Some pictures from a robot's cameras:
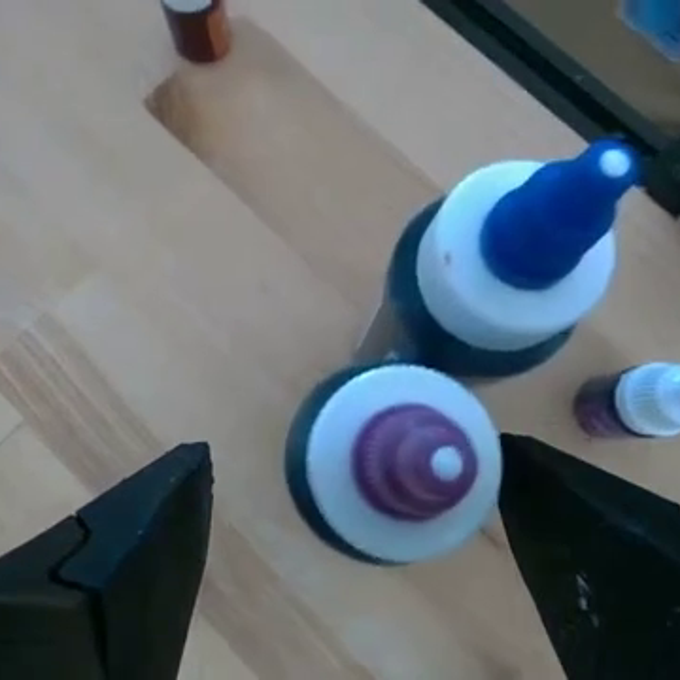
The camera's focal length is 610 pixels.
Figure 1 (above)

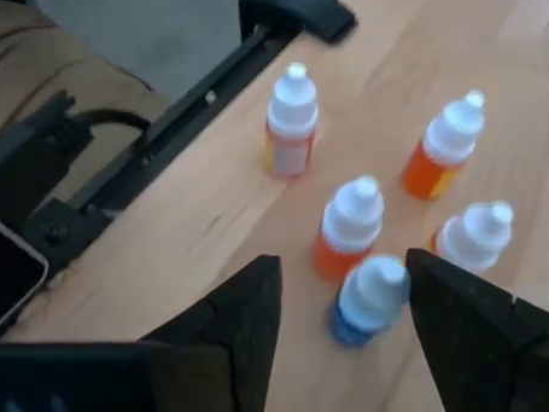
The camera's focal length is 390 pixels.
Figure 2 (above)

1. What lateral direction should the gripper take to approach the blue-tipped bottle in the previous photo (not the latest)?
right
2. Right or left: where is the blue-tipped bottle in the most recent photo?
right
